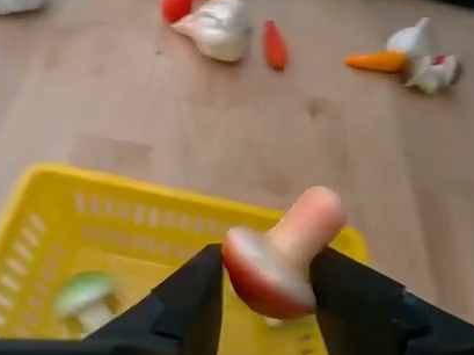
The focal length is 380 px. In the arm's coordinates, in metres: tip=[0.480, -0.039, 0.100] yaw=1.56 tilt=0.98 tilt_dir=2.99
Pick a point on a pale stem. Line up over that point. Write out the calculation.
Pale stem: at (308, 217)
Where the gripper would land: (267, 267)
Offset right in the picture ≈ 0.007 m
Offset up in the picture ≈ 0.008 m
Picture right, in the arm's axes = (cos(yaw), sin(yaw)) = (cos(1.56), sin(1.56)) = (0.011, 1.000)
Picture up, in the arm's axes = (-sin(yaw), cos(yaw)) = (-1.000, 0.011)
Move = offset right × picture right + offset up × picture up = 0.007 × (0.011, 1.000) + 0.008 × (-1.000, 0.011) = (-0.008, 0.007) m
Goal = tip + move = (0.480, -0.039) + (-0.008, 0.007) = (0.472, -0.032) m
Distance to move = √((-0.008)² + 0.007²) = 0.011 m
Lined up already (within 0.02 m)? 0.011 < 0.02, so yes
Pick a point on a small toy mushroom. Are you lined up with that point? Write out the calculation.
Small toy mushroom: at (276, 254)
Where the gripper would land: (267, 267)
Offset right in the picture ≈ -0.002 m
Offset up in the picture ≈ -0.002 m
Picture right, in the arm's axes = (cos(yaw), sin(yaw)) = (cos(1.56), sin(1.56)) = (0.011, 1.000)
Picture up, in the arm's axes = (-sin(yaw), cos(yaw)) = (-1.000, 0.011)
Move = offset right × picture right + offset up × picture up = -0.002 × (0.011, 1.000) + (-0.002) × (-1.000, 0.011) = (0.002, -0.002) m
Goal = tip + move = (0.480, -0.039) + (0.002, -0.002) = (0.482, -0.041) m
Distance to move = √(0.002² + (-0.002)²) = 0.003 m
Lined up (within 0.02 m)? 0.003 < 0.02, so yes
